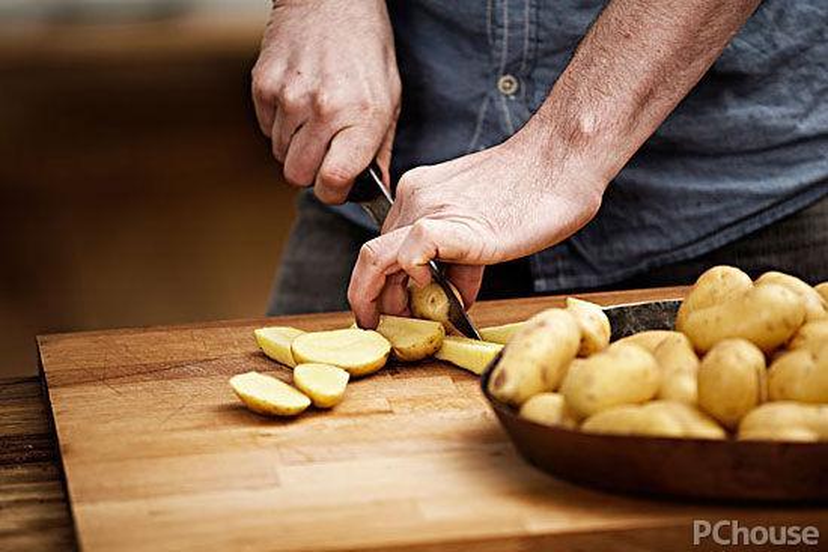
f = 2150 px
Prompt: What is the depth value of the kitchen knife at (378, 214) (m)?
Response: 1.755 meters

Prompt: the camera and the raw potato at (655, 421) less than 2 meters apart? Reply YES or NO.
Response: YES

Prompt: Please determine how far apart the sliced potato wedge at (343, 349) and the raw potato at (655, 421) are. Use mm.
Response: 343 millimeters

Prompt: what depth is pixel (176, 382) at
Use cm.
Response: 153.3 centimeters

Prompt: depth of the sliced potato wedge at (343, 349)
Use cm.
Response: 154.3 centimeters

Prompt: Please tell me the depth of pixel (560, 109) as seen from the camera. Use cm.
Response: 164.1 centimeters

